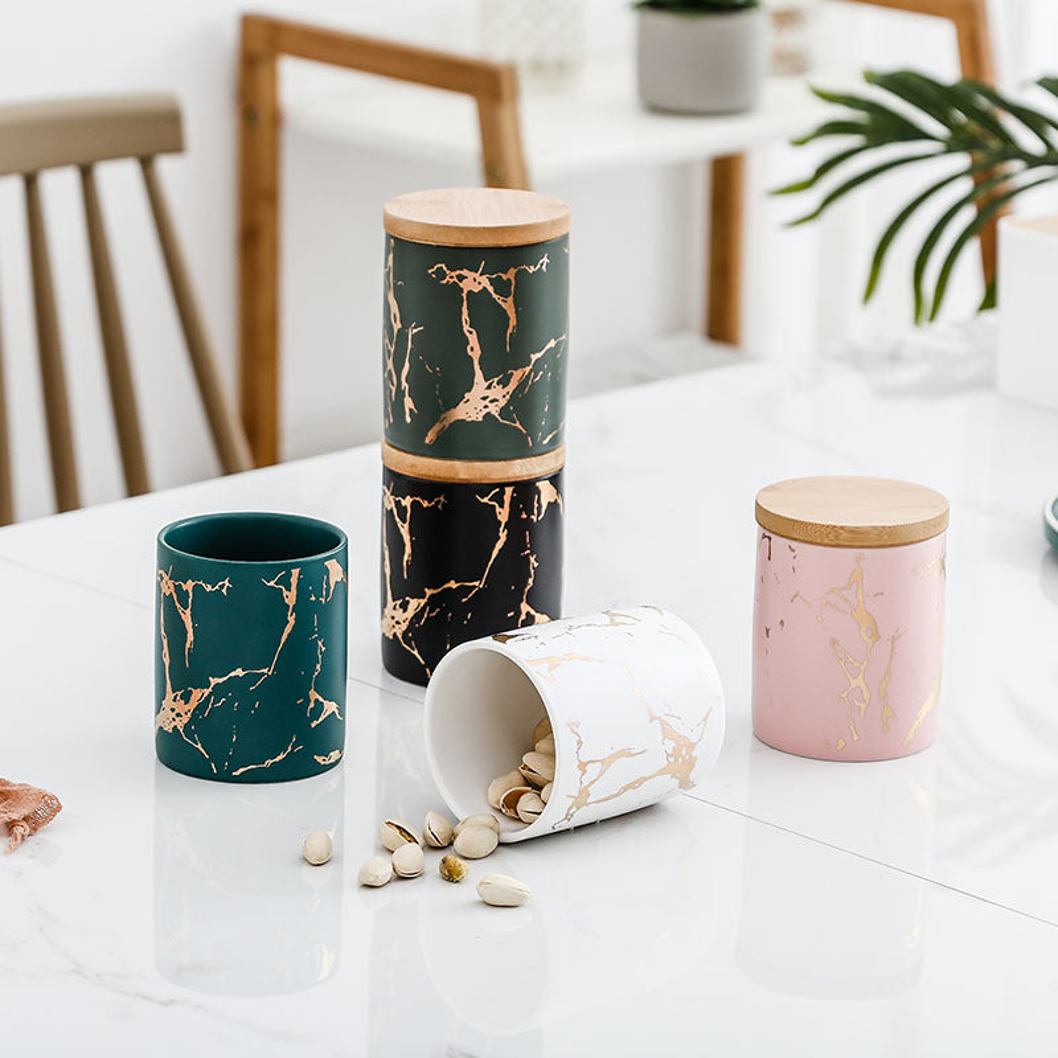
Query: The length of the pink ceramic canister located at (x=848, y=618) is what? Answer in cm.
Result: 11.5cm.
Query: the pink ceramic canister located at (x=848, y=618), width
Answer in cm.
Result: 7.7cm.
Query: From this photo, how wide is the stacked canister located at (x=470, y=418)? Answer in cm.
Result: 7.5cm.
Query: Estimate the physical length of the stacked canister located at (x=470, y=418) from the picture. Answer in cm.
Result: 21.2cm.
